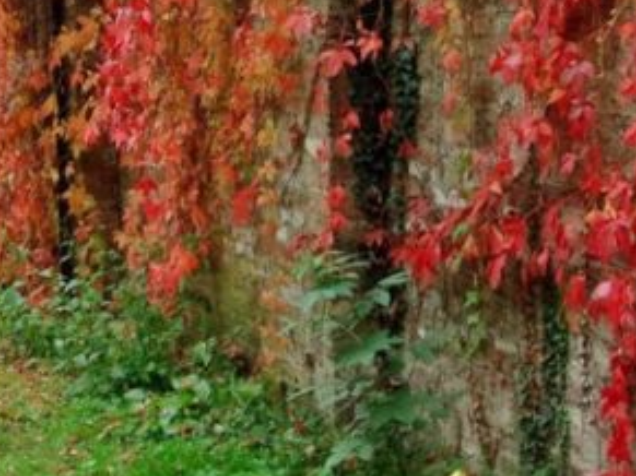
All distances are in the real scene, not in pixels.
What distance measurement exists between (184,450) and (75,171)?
2.51 meters

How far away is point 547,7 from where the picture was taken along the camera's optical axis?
3.75 meters

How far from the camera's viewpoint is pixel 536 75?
12.5ft

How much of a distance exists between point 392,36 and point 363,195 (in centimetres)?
64

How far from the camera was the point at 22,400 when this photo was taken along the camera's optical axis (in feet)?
19.8

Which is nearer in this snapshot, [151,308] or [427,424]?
[427,424]

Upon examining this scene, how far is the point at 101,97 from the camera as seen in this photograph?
6.60 metres

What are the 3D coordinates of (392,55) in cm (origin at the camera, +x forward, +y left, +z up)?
(474, -29, 71)

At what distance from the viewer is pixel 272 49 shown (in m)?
5.15

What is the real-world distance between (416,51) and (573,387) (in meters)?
1.41

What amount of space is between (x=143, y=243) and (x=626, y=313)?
3304 millimetres

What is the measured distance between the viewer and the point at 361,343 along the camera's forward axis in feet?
15.9

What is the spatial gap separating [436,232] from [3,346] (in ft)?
11.1

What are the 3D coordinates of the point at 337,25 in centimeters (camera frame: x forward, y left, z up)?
(494, -8, 86)

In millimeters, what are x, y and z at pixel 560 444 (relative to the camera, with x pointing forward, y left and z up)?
(4128, -793, -674)

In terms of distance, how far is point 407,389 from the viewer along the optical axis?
190 inches

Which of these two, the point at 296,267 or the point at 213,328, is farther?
the point at 213,328

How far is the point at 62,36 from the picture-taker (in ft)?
23.1

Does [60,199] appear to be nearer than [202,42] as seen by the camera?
No

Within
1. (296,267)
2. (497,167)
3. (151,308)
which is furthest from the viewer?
(151,308)

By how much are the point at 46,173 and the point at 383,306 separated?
325cm

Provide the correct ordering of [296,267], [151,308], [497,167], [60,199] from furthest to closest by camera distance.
[60,199], [151,308], [296,267], [497,167]

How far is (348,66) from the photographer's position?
15.9ft
